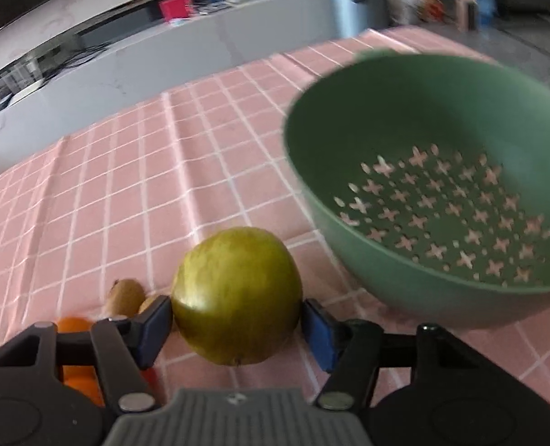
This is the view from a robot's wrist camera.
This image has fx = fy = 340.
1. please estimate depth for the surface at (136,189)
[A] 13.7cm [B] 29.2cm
[B]
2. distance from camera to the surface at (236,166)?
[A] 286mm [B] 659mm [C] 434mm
[A]
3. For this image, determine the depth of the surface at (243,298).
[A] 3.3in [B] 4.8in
[B]
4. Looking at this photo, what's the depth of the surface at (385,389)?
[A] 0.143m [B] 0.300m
[A]
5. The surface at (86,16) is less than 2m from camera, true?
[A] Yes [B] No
[A]
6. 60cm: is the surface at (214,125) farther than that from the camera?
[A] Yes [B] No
[B]
